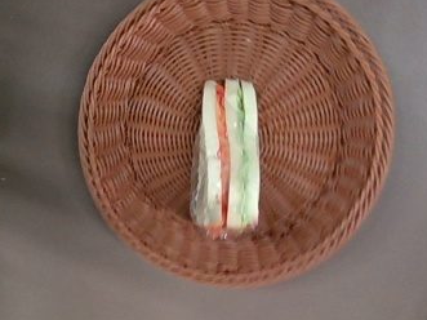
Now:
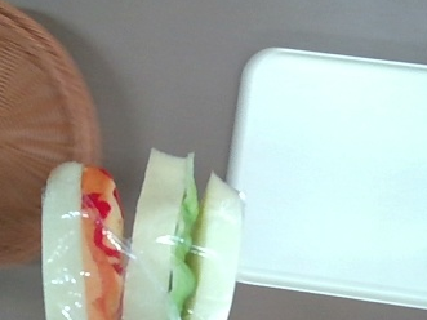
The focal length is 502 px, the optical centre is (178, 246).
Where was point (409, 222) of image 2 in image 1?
out of view
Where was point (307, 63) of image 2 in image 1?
out of view
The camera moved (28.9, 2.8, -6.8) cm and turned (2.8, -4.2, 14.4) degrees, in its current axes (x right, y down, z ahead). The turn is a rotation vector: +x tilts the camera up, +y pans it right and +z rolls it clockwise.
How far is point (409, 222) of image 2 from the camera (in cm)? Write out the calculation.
Match in image 1: out of view, so can't triangulate
Depth by eye ≈ 56.3 cm
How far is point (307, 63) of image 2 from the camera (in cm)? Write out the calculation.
Match in image 1: out of view, so can't triangulate
Depth by eye ≈ 52.0 cm
